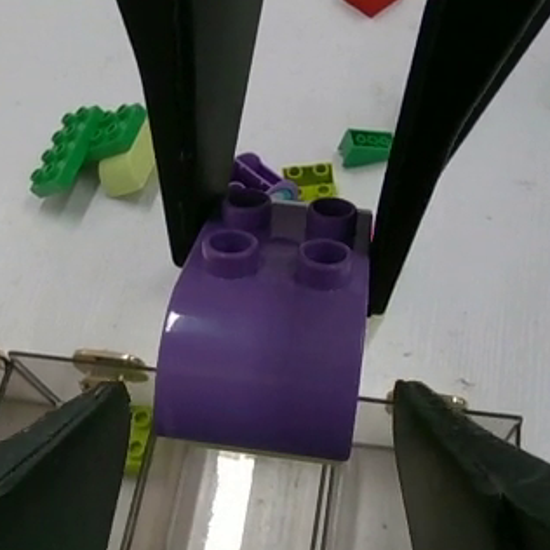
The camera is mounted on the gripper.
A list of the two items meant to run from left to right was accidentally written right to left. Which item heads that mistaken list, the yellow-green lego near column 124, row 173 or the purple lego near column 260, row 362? the purple lego
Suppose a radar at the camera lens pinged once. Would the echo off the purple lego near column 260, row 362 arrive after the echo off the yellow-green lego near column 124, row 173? no
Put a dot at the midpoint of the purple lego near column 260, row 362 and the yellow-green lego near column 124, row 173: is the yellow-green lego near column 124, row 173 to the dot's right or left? left
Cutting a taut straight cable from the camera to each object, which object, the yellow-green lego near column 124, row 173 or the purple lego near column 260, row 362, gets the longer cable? the yellow-green lego
